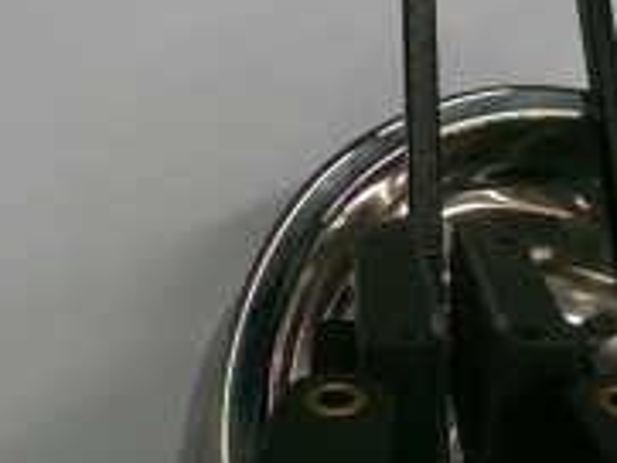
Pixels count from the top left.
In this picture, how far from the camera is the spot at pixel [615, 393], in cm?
7 cm
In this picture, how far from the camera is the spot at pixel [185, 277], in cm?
18 cm
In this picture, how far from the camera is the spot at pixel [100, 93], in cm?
20 cm
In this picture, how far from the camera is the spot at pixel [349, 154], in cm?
14 cm
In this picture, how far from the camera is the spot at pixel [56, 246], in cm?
18 cm
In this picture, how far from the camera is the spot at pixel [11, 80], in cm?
20 cm
